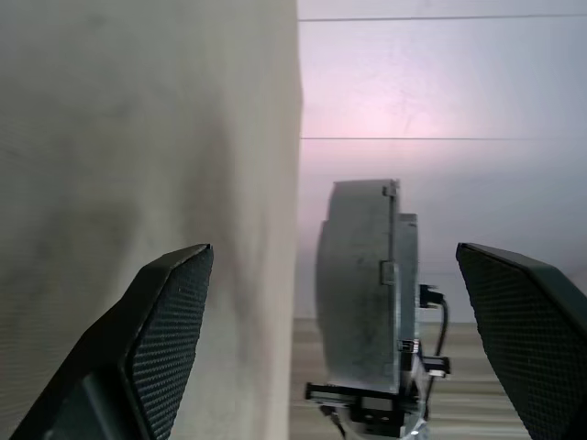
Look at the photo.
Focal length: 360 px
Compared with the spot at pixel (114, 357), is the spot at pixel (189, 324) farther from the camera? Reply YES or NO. YES
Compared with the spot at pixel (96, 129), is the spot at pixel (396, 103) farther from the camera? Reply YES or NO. YES
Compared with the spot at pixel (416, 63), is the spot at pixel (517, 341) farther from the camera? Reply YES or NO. NO
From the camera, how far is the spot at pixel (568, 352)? I'd say 6.2 cm.
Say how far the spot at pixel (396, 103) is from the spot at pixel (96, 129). I get 78.4 cm.
